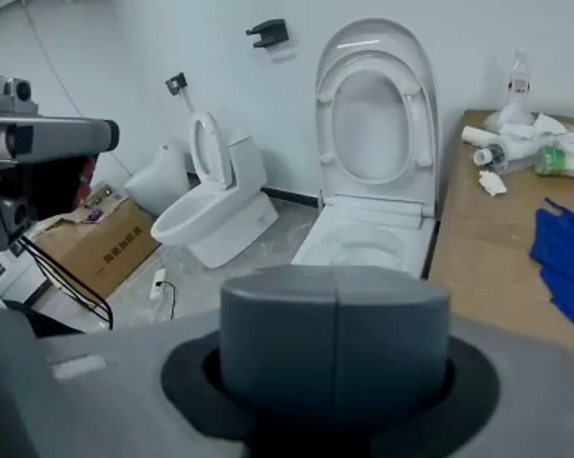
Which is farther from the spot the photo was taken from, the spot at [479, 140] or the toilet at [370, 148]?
the toilet at [370, 148]
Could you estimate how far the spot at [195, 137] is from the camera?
approximately 1.27m
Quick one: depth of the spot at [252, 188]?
approximately 1.34m
